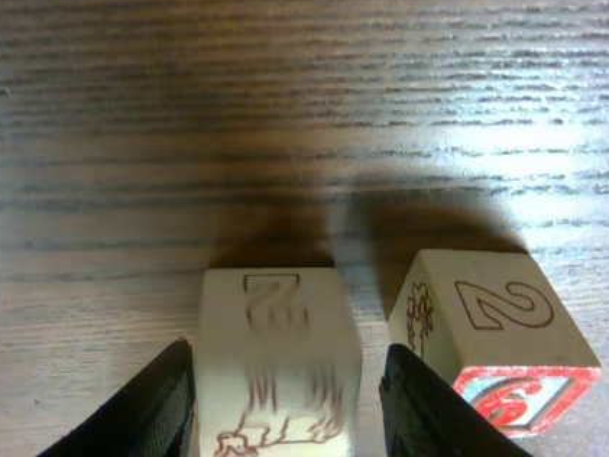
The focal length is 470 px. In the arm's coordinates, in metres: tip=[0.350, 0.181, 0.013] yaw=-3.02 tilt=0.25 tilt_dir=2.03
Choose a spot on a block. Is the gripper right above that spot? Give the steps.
Block: pixel (482, 320)
Spot straight below the gripper: (285, 367)
Offset right in the picture ≈ 0.040 m
Offset up in the picture ≈ 0.008 m
Picture right, in the arm's axes = (cos(yaw), sin(yaw)) = (cos(-3.02), sin(-3.02)) = (-0.993, -0.121)
Picture up, in the arm's axes = (-sin(yaw), cos(yaw)) = (0.121, -0.993)
Move = offset right × picture right + offset up × picture up = 0.040 × (-0.993, -0.121) + 0.008 × (0.121, -0.993) = (-0.039, -0.013) m
Goal = tip + move = (0.350, 0.181) + (-0.039, -0.013) = (0.311, 0.168) m
Distance to move = √((-0.039)² + (-0.013)²) = 0.041 m
Lined up (within 0.02 m)? 0.041 ≥ 0.02, so no
